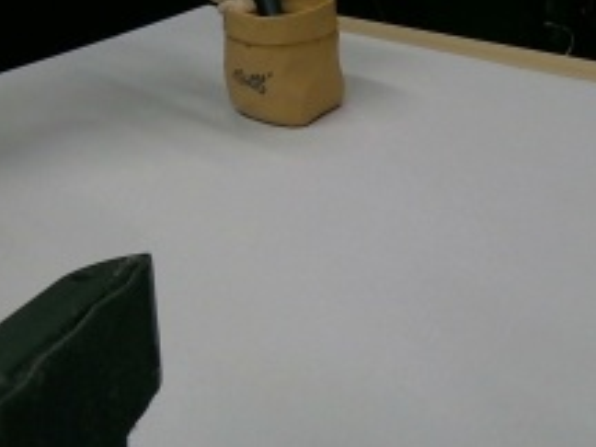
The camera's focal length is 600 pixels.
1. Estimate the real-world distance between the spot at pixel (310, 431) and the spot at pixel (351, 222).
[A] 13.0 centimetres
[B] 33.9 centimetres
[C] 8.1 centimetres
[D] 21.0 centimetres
A
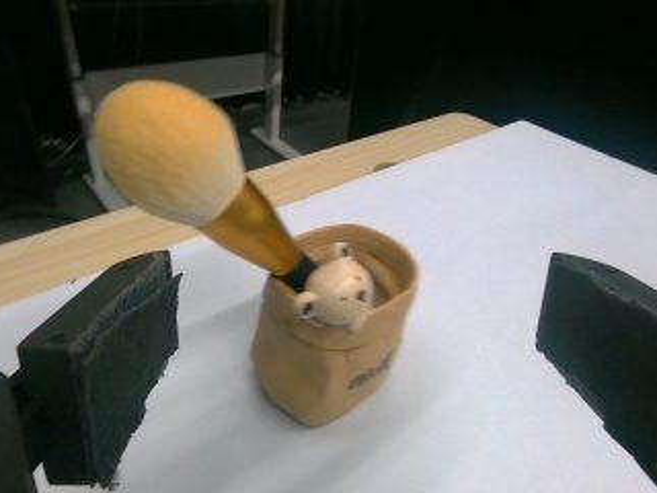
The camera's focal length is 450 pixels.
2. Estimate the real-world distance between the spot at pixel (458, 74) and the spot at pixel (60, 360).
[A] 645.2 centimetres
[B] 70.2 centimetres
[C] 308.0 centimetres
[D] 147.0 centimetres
D
